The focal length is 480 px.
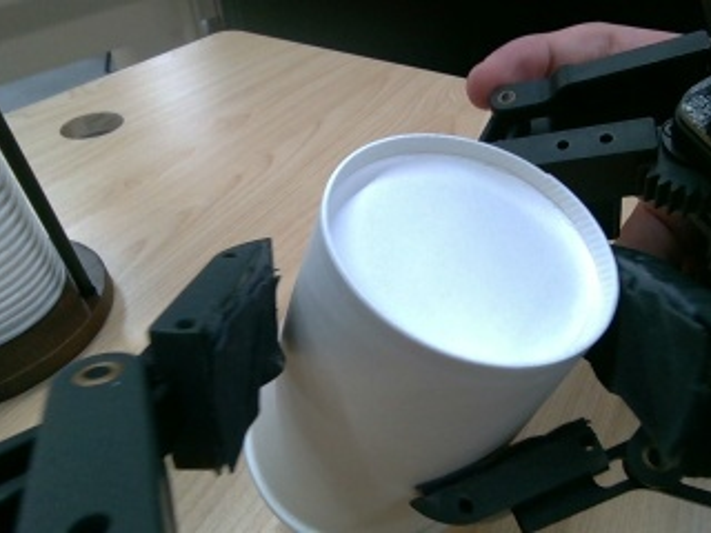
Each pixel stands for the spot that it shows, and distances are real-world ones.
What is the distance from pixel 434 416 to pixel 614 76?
9.6cm

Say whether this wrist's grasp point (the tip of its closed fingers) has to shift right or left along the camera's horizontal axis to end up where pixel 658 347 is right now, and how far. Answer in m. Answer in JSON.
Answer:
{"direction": "right", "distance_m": 0.030}

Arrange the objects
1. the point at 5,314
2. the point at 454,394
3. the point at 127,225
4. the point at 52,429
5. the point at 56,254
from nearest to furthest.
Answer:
1. the point at 52,429
2. the point at 454,394
3. the point at 5,314
4. the point at 56,254
5. the point at 127,225

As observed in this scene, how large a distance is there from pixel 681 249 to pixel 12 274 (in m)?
0.262

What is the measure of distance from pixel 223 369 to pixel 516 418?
54 millimetres

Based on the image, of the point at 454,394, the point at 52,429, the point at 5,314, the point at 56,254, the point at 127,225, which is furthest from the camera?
the point at 127,225

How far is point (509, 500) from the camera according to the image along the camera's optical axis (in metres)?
0.092

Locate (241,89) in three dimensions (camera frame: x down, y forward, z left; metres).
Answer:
(-0.168, 0.464, 0.108)

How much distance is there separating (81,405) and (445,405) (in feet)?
0.179

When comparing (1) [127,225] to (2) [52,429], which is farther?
(1) [127,225]

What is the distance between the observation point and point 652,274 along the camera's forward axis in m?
0.076

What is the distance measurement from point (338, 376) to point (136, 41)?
1857 mm

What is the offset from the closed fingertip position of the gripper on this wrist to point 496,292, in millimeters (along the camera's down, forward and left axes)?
(-3, -24, -11)

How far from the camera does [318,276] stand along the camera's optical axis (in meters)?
0.088

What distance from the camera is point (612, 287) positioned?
0.250 ft

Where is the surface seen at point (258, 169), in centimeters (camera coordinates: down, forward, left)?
(-7.0, 35.4, 6.9)

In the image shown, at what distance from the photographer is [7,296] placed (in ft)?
0.719

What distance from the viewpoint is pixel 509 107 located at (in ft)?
0.428

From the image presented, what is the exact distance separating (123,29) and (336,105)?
1481 mm

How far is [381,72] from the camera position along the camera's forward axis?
49.0 centimetres

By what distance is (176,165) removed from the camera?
0.362m

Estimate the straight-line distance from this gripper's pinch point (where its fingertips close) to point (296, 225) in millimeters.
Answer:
200

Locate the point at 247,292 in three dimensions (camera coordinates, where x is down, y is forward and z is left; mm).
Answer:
(4, 85, 19)

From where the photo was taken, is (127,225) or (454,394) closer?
(454,394)

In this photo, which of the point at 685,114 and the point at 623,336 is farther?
the point at 685,114

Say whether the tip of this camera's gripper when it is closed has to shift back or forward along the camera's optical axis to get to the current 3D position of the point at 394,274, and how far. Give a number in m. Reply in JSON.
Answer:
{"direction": "back", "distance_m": 0.024}

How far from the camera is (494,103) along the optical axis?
0.134 m
